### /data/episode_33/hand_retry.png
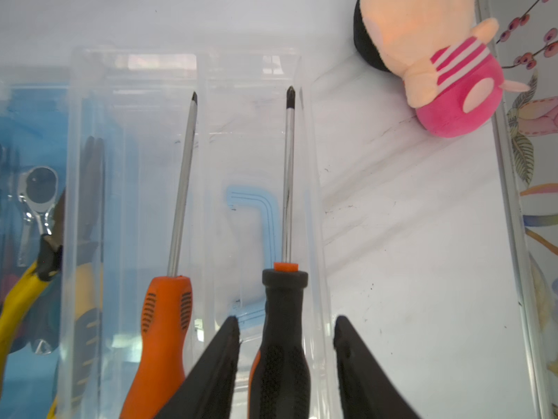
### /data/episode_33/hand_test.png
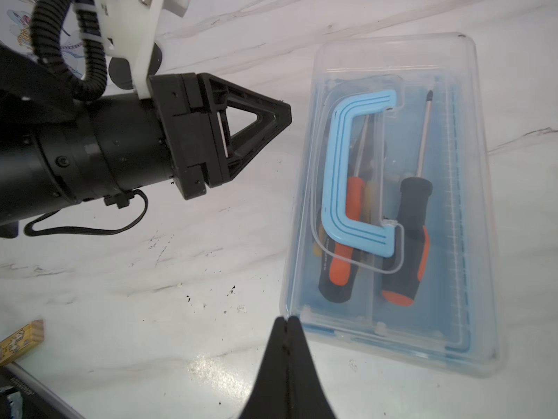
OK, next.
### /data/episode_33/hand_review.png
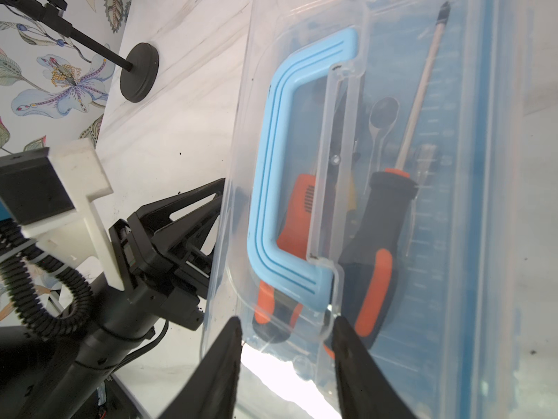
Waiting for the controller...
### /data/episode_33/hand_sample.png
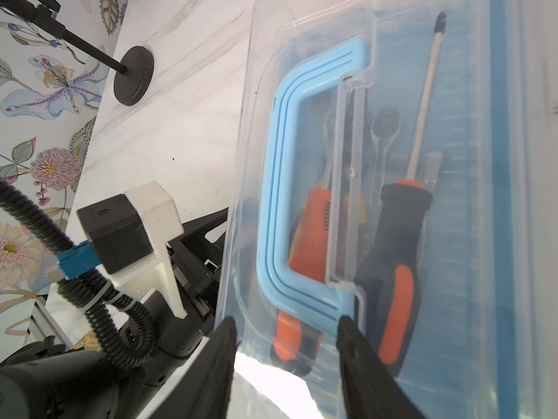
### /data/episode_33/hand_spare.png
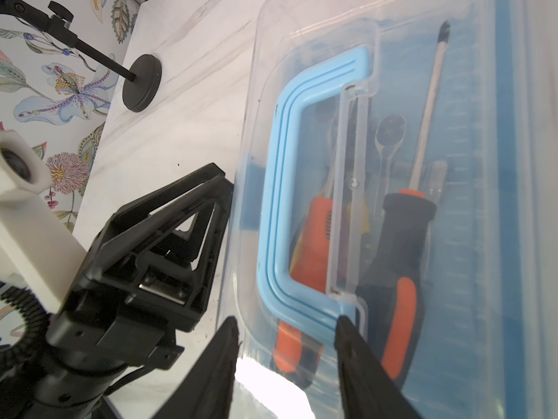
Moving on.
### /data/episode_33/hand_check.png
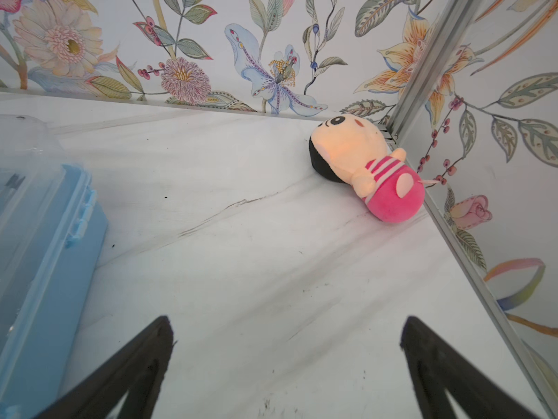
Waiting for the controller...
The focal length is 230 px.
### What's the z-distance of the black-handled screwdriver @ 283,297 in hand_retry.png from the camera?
12.0 cm

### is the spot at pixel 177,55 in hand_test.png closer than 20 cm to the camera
no

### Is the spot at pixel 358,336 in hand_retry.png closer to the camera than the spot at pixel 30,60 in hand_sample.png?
yes

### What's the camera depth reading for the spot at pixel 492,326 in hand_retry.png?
25.8 cm

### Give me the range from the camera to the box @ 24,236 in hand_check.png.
17.4 cm

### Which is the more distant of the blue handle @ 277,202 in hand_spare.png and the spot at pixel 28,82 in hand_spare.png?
the spot at pixel 28,82 in hand_spare.png

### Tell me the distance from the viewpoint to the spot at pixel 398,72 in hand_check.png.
46.3 cm

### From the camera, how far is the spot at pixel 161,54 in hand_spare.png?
46.9 cm

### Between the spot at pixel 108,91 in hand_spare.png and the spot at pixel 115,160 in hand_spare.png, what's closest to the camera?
the spot at pixel 115,160 in hand_spare.png

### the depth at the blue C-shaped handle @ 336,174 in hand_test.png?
18.8 cm

